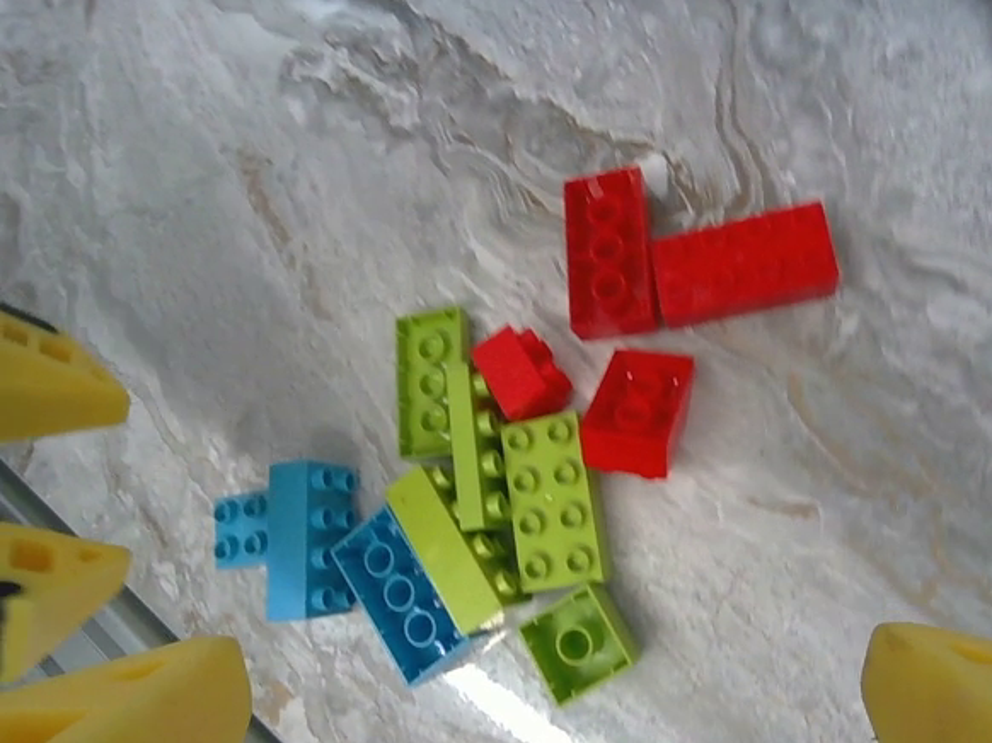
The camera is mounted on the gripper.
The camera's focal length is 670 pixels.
If you traced a finger across the picture starting from its right side, would it hit the red lego at <634, 421> after the blue brick at <377, 561>?
Answer:
no
To stop the blue brick at <377, 561> from being pushed sideways into the small green brick at <563, 552>, which side of the blue brick at <377, 561> should a stopper go on, right or left, as the camera sees it?
Answer:
right
If a gradient fades the image to black at its bottom edge, which of the blue brick at <377, 561> or the red lego at <634, 421> would be dimmed more?
Answer:
the blue brick
